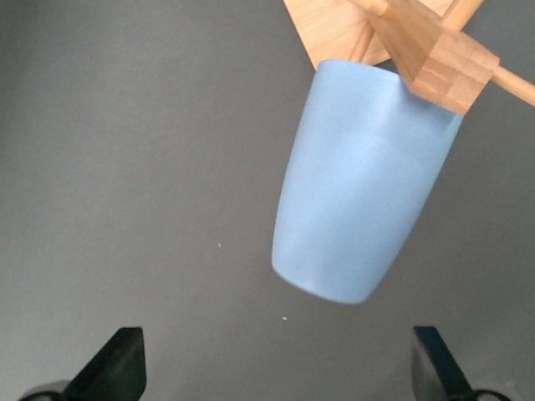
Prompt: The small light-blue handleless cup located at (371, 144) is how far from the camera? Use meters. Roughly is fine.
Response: 0.20 meters

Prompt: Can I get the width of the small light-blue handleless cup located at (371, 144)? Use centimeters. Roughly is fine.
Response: 7 centimeters

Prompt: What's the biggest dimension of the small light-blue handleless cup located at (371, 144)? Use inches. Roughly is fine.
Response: 4 inches

